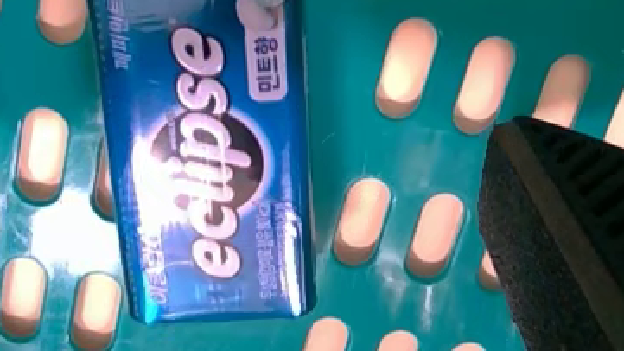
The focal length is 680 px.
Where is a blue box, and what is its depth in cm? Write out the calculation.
Pixel: (203, 83)
Opposite edges: (105, 132), (306, 122)
Size in the image = sqrt((306 - 105)^2 + (132 - 122)^2) = 201 px
Physical size ≈ 3.7 cm
Depth = focal length * physical size / size in the image = 680 * 3.7 / 201 = 12.5 cm
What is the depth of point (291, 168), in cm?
12.6
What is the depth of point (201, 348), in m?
0.16
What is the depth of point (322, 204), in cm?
15.4
